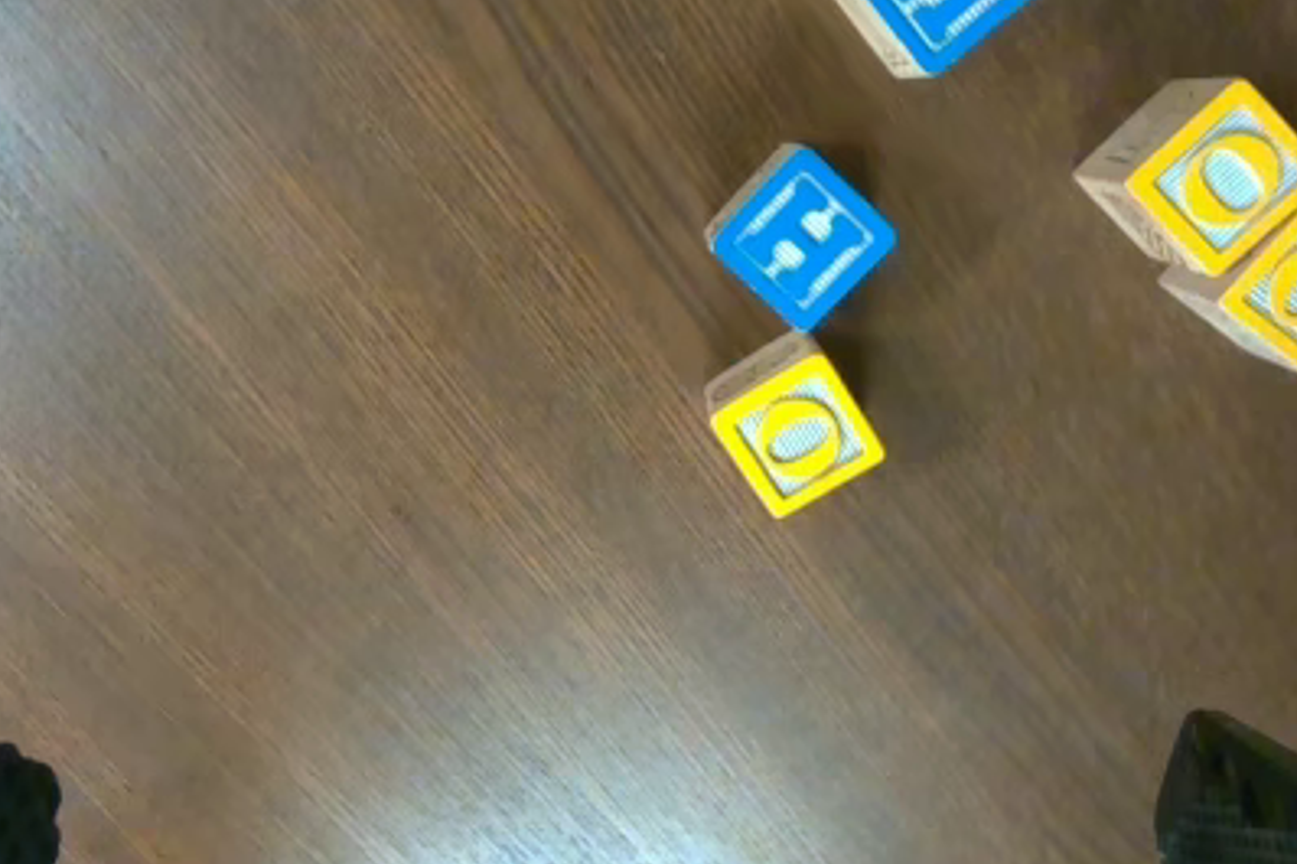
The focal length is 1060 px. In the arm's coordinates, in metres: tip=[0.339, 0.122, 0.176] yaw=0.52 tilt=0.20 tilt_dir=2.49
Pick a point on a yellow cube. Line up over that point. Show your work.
Yellow cube: pixel (786, 418)
Where the gripper would land: (631, 364)
Error right in the picture ≈ 0.037 m
Error up in the picture ≈ -0.006 m
Picture right, in the arm's axes = (cos(yaw), sin(yaw)) = (cos(0.52), sin(0.52)) = (0.868, 0.497)
Picture up, in the arm's axes = (-sin(yaw), cos(yaw)) = (-0.497, 0.868)
Move = error right × picture right + error up × picture up = 0.037 × (0.868, 0.497) + (-0.006) × (-0.497, 0.868) = (0.035, 0.013) m
New position = tip + move = (0.339, 0.122) + (0.035, 0.013) = (0.374, 0.135) m
Length of the move = √(0.035² + 0.013²) = 0.037 m
Lined up already (within 0.02 m)? 0.037 ≥ 0.02, so no
